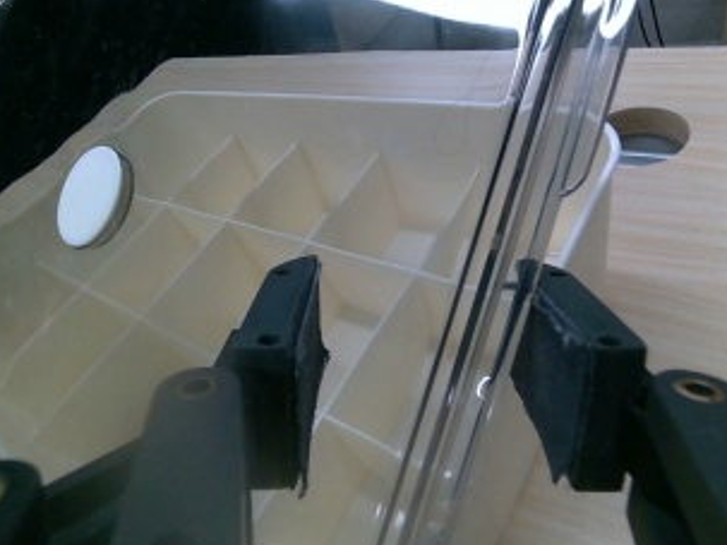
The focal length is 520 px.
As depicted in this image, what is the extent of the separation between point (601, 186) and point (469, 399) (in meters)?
0.095

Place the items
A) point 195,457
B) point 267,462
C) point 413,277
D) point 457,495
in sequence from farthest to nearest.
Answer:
1. point 413,277
2. point 457,495
3. point 267,462
4. point 195,457

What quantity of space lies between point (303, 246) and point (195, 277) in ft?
0.203

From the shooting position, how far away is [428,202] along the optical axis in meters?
0.262

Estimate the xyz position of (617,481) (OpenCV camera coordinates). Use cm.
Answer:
(3.8, 3.1, 7.6)

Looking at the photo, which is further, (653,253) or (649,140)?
(649,140)

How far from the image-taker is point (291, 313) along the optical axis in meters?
0.084

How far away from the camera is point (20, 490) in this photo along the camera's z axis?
0.054 metres

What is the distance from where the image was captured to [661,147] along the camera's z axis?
11.17 inches

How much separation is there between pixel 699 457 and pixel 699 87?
298 millimetres

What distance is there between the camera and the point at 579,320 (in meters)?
0.079

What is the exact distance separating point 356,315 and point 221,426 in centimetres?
19.4

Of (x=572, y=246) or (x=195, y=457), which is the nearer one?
(x=195, y=457)

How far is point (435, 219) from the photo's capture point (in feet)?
0.879

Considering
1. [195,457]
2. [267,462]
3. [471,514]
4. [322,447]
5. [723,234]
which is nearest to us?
[195,457]

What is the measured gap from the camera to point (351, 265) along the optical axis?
8.81 inches

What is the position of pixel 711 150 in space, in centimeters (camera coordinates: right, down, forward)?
(17.1, -6.0, 25.2)

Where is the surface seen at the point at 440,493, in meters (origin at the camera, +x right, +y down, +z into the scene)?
(0.016, 0.047, 0.110)

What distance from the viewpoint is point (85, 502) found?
61 mm

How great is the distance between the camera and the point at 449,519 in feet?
0.363

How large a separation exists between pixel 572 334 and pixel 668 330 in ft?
0.504
